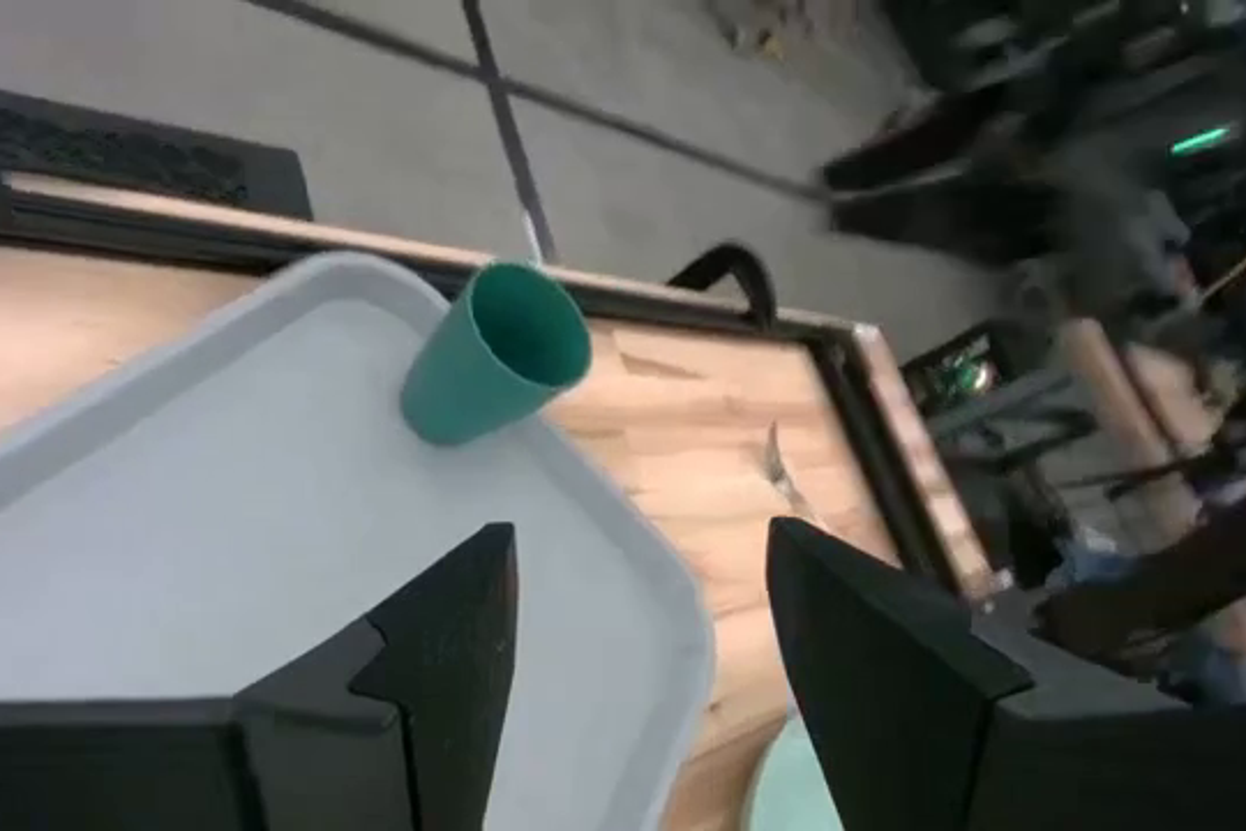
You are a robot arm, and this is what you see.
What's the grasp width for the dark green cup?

I'd put it at 7.0 cm.

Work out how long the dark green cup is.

close to 11.5 cm

